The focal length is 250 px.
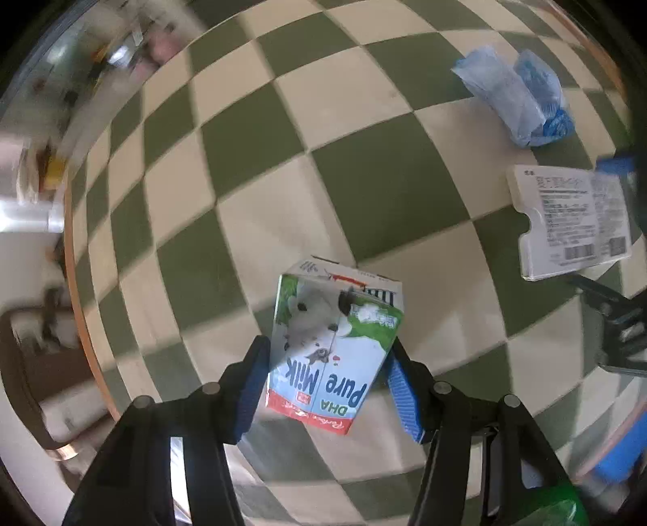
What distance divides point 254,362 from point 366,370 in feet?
0.145

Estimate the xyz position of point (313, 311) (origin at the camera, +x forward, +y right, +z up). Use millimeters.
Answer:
(89, -4, -13)

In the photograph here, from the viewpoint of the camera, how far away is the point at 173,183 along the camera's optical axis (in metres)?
0.168

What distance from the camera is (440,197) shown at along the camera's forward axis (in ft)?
0.416

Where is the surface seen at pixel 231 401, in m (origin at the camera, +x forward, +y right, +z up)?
(0.071, -0.031, -0.042)

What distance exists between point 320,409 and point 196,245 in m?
0.138

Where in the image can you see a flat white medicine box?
(566,223)

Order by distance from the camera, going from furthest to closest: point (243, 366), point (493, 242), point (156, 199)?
point (156, 199), point (493, 242), point (243, 366)

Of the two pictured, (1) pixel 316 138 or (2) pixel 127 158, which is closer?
(1) pixel 316 138

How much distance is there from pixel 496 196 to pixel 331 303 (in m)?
0.122

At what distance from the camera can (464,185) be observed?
0.404ft

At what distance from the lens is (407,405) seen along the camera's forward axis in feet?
0.247

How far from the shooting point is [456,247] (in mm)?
125

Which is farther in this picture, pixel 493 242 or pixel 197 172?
pixel 197 172

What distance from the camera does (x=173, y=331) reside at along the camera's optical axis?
16.9 centimetres

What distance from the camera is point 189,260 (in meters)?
0.164

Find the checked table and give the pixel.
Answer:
(263, 134)

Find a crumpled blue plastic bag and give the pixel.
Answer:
[522,101]

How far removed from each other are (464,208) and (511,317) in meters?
0.073

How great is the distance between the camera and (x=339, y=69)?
134 millimetres
